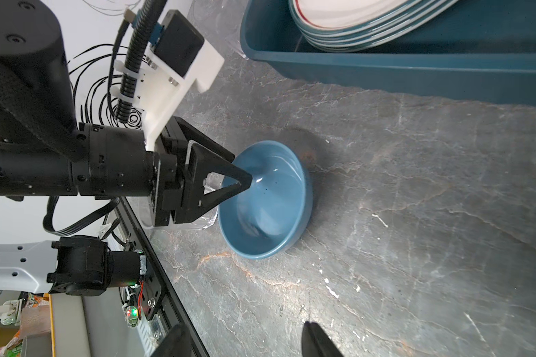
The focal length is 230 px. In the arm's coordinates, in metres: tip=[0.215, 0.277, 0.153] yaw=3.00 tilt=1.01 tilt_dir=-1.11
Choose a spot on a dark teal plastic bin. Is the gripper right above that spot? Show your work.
Dark teal plastic bin: at (512, 33)
Going straight down, the gripper lands at: (354, 305)
Error right in the picture: about 0.130 m
Error up in the picture: about 0.168 m
Picture right, in the arm's axes = (cos(yaw), sin(yaw)) = (cos(3.00), sin(3.00)) = (-0.990, 0.141)
Picture up, in the arm's axes = (-sin(yaw), cos(yaw)) = (-0.141, -0.990)
Move = error right * picture right + error up * picture up = 0.130 * (-0.990, 0.141) + 0.168 * (-0.141, -0.990) = (-0.152, -0.148) m
Goal = tip + move = (0.215, 0.277) + (-0.152, -0.148) = (0.063, 0.129) m
Distance to move = sqrt((-0.152)^2 + (-0.148)^2) = 0.212 m
Lined up (within 0.02 m)? 0.212 >= 0.02, so no
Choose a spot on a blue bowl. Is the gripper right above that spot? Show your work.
Blue bowl: at (264, 216)
Going straight down, the gripper lands at: (354, 305)
Error right in the picture: about -0.090 m
Error up in the picture: about 0.088 m
Picture right, in the arm's axes = (cos(yaw), sin(yaw)) = (cos(3.00), sin(3.00)) = (-0.990, 0.141)
Picture up, in the arm's axes = (-sin(yaw), cos(yaw)) = (-0.141, -0.990)
Move = error right * picture right + error up * picture up = -0.090 * (-0.990, 0.141) + 0.088 * (-0.141, -0.990) = (0.077, -0.100) m
Goal = tip + move = (0.215, 0.277) + (0.077, -0.100) = (0.292, 0.177) m
Distance to move = sqrt(0.077^2 + (-0.100)^2) = 0.126 m
Lined up (within 0.02 m)? 0.126 >= 0.02, so no
